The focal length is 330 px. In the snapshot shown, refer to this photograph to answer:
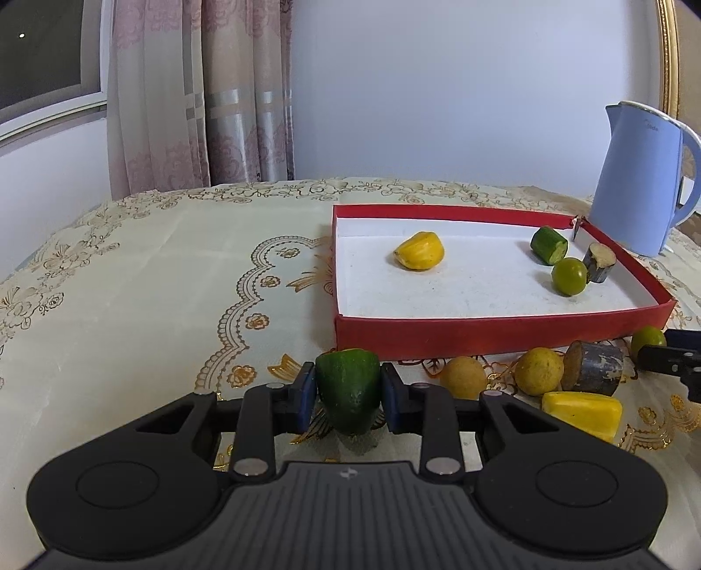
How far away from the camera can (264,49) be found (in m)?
0.77

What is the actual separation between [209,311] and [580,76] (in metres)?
1.18

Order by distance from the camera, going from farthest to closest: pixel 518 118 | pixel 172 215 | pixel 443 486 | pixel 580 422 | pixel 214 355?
1. pixel 518 118
2. pixel 172 215
3. pixel 214 355
4. pixel 580 422
5. pixel 443 486

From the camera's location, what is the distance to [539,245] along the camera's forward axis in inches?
11.73

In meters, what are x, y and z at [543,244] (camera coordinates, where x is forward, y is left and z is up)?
(0.293, -0.202, 0.049)

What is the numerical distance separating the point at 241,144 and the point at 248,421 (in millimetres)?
828

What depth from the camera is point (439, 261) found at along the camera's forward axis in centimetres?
27.8

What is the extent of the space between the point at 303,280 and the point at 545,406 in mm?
204

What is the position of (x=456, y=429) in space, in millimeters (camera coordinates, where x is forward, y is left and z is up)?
(73, -27, -34)

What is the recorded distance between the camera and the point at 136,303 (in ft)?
0.79

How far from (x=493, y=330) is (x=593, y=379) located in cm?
7.3

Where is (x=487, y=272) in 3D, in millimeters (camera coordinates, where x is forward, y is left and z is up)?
(280, -127, 17)

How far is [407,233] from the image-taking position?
338 mm

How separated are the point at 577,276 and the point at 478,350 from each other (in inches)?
5.51

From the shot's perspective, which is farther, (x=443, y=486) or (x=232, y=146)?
(x=232, y=146)

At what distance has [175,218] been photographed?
387mm

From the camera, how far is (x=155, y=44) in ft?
1.57

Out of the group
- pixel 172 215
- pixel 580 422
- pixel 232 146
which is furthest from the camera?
pixel 232 146

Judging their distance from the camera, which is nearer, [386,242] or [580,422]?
[580,422]

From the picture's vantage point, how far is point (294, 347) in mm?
207

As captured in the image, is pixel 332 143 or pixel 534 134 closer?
pixel 534 134

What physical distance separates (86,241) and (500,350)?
0.50 meters

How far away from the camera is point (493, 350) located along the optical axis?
19.1 cm
